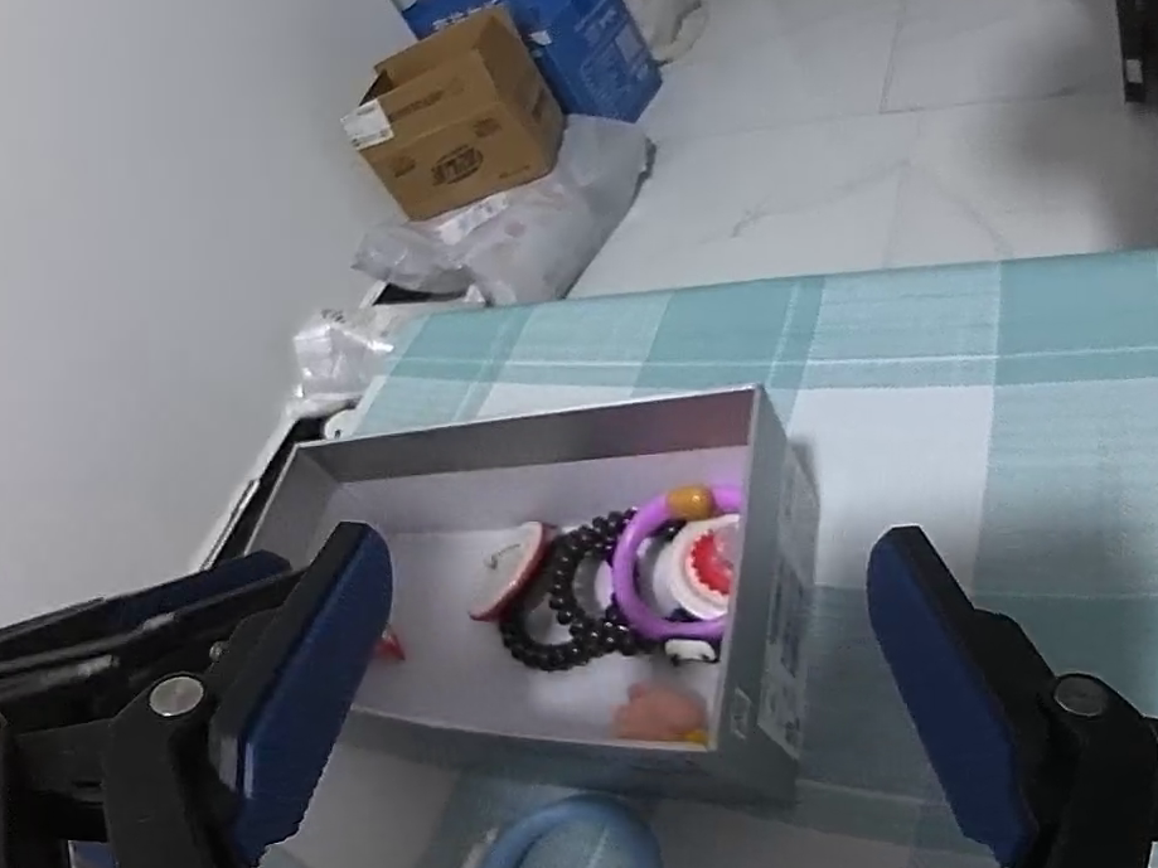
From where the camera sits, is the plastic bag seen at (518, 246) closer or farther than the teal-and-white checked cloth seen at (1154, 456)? farther
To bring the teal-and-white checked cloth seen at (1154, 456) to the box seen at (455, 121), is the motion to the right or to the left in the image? left
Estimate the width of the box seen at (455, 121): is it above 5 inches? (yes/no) Yes.
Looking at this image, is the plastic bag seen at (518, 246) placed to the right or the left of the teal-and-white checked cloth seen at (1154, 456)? left
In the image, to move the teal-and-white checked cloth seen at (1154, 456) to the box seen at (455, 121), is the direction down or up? up
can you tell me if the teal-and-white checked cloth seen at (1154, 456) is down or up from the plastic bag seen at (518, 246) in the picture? down
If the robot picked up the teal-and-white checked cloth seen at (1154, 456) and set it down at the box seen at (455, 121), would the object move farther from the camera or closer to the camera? farther
